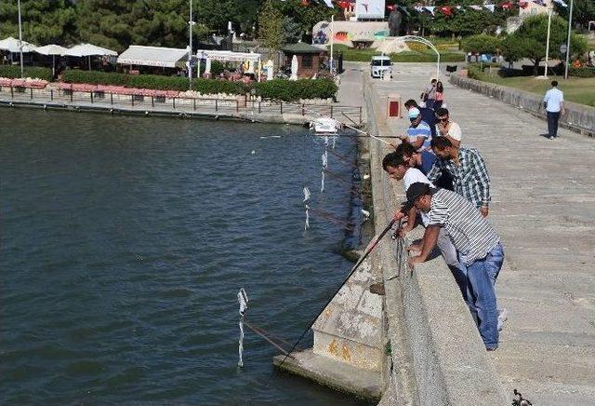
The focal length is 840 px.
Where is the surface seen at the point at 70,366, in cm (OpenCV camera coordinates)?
(-343, 246, 1271)

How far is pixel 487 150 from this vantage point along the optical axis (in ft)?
70.6

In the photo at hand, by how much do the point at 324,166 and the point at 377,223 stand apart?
1449 centimetres

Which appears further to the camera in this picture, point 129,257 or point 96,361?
point 129,257

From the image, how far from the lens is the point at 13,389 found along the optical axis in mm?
11992

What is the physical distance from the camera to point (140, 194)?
25.2 m

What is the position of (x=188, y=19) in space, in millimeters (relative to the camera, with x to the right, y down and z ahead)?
(-8000, -13447, 61656)

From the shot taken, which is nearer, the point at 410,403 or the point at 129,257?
the point at 410,403

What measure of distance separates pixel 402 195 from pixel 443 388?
23.0 feet

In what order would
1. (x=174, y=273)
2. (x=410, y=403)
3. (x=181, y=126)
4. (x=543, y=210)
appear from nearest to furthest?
(x=410, y=403) < (x=543, y=210) < (x=174, y=273) < (x=181, y=126)

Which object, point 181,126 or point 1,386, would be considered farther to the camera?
point 181,126

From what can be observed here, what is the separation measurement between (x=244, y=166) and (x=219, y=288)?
13870 mm

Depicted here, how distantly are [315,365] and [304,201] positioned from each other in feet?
39.8

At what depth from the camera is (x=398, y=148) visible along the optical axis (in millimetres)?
8195

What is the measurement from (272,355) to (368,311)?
248cm

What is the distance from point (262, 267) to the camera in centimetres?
1773

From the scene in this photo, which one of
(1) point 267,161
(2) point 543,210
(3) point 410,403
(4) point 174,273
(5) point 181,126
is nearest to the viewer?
(3) point 410,403

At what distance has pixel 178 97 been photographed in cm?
4541

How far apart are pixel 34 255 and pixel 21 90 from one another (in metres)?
34.0

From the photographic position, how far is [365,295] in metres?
11.5

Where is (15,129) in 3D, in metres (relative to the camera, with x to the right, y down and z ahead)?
(-12.58, -3.25, 37.53)

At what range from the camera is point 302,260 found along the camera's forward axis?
728 inches

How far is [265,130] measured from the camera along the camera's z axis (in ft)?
128
